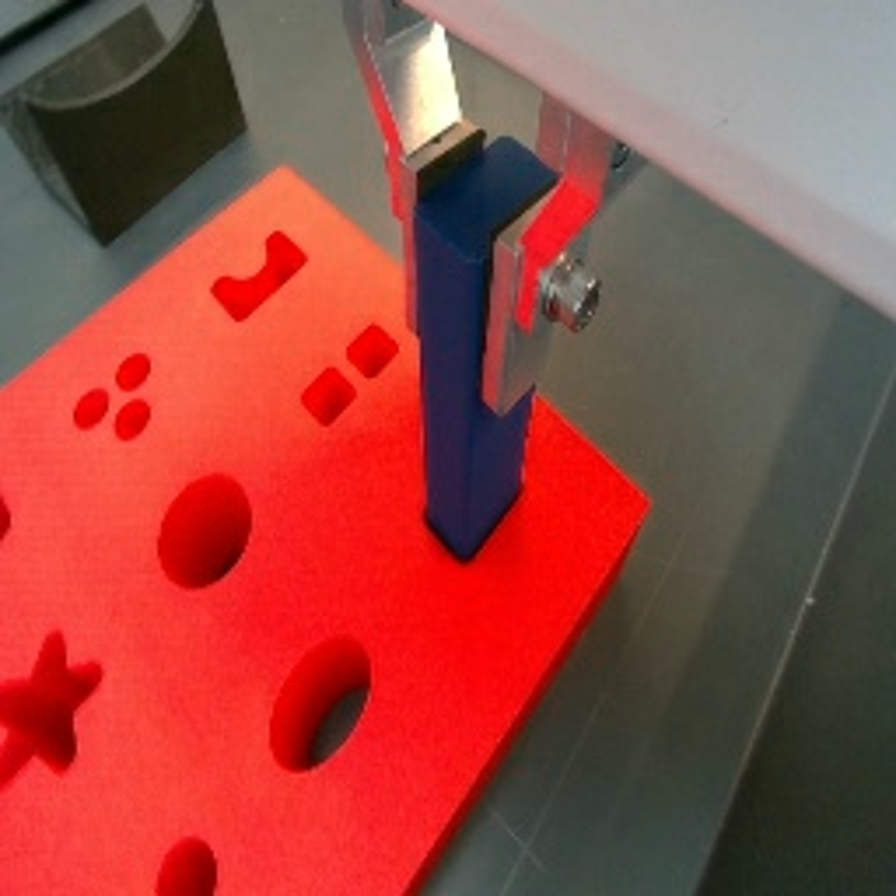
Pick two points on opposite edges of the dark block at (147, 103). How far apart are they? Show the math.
Real size ≈ 14.6 cm
Edges: (39, 179), (226, 49)
Size in pixels = sqrt((226 - 39)^2 + (179 - 49)^2) = 228 px
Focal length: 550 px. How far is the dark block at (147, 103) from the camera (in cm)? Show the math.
Depth = focal length * real size / size in pixels = 550 * 14.6 / 228 = 35.2 cm
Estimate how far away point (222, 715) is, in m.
0.18
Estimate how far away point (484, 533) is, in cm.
19.7
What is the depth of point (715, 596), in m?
0.24
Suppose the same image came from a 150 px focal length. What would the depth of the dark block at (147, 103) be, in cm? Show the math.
Depth = focal length * real size / size in pixels = 150 * 14.6 / 228 = 9.6 cm
